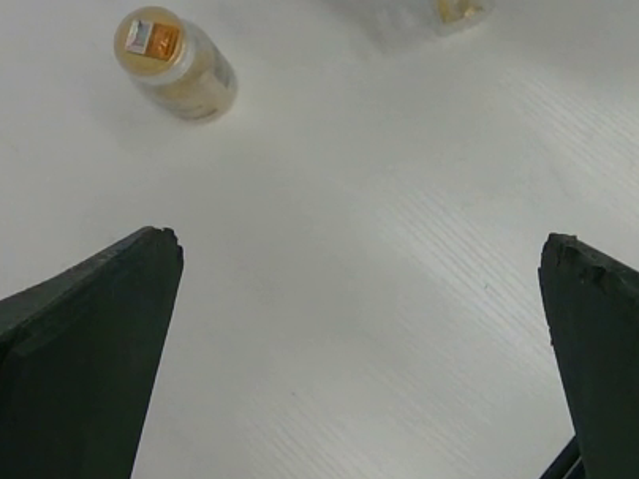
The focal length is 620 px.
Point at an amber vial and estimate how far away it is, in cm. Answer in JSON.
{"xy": [171, 60], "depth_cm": 32.5}
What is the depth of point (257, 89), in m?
0.42
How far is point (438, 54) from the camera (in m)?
0.42
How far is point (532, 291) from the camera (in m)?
0.39
